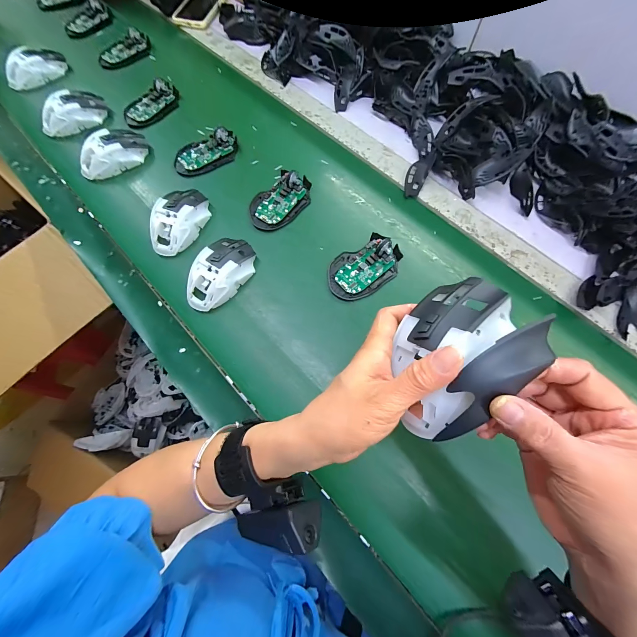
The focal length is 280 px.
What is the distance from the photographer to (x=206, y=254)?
0.38 meters

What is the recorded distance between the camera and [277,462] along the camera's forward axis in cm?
19.9

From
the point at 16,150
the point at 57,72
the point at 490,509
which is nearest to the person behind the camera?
the point at 490,509

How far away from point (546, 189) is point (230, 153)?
0.53m

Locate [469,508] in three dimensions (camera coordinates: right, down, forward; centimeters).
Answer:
(16.5, 20.7, 30.7)

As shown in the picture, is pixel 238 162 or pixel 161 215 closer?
pixel 161 215

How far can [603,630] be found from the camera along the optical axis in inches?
6.59

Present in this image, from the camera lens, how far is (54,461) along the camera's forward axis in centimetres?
73.0

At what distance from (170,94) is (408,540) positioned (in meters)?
0.80

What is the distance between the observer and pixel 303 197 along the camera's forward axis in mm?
456

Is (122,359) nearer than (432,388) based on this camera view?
No

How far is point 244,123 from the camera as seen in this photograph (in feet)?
1.70

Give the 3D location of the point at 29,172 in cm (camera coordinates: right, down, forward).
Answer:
(-48.6, -24.6, 47.4)

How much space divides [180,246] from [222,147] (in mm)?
207

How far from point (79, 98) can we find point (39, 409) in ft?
3.75

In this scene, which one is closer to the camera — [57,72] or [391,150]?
[391,150]

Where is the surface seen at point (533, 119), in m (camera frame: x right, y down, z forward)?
(0.344, -0.318, 0.448)

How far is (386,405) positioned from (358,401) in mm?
17

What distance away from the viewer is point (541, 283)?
1.340ft

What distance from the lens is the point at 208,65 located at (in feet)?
1.94

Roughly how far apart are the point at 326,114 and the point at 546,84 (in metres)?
0.37

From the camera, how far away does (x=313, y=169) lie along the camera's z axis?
0.48 m

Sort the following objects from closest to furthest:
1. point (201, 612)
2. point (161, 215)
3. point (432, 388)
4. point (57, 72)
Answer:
point (432, 388) → point (201, 612) → point (161, 215) → point (57, 72)
